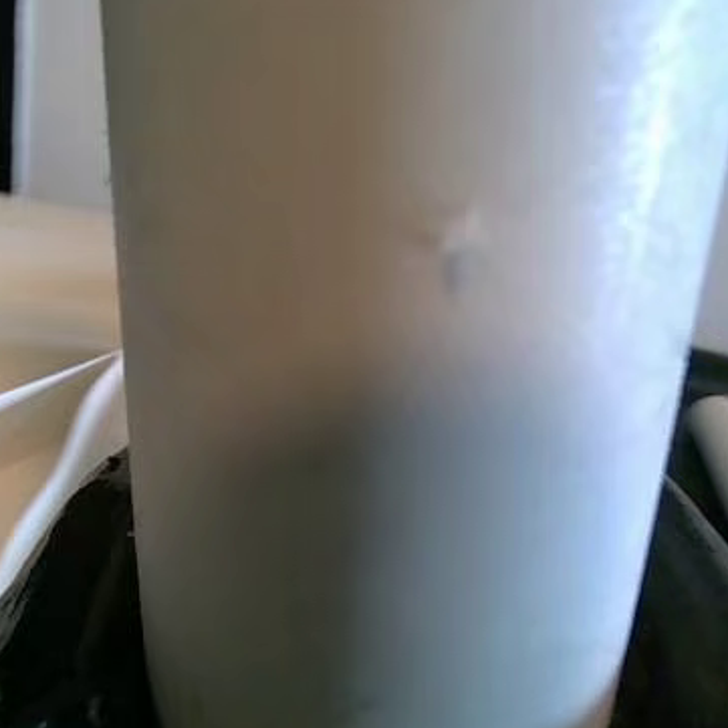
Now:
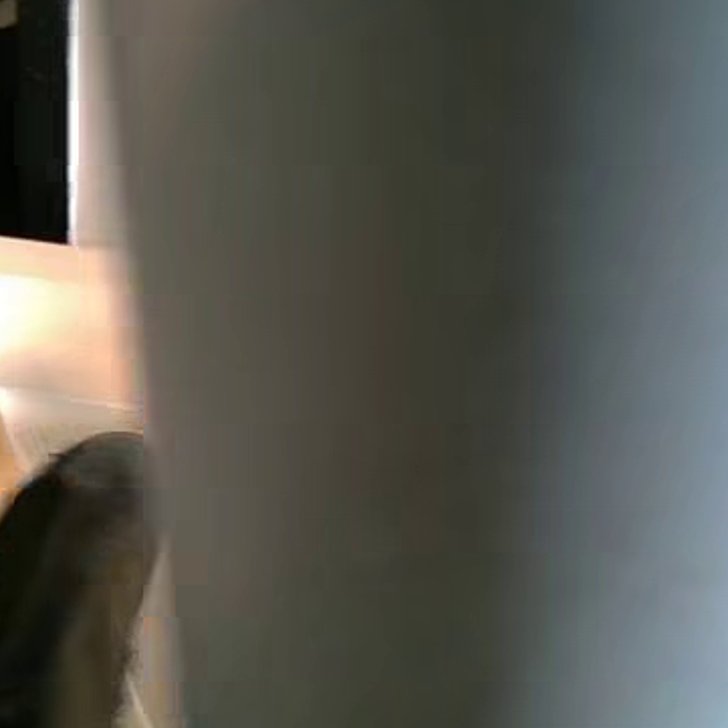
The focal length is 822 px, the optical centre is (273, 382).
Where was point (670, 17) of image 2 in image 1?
out of view
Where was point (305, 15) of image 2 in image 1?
out of view
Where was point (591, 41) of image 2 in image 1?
out of view
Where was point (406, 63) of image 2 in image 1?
out of view
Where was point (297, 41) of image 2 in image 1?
out of view
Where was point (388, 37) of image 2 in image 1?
out of view
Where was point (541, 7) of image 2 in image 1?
out of view
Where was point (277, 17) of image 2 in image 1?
out of view
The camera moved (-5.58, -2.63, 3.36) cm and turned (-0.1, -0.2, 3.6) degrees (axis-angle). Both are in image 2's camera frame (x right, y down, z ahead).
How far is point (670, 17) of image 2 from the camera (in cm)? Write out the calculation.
Match in image 1: out of view, so can't triangulate
Depth ~ 4.5 cm
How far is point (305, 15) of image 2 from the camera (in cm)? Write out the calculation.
Match in image 1: out of view, so can't triangulate
Depth ~ 4.9 cm
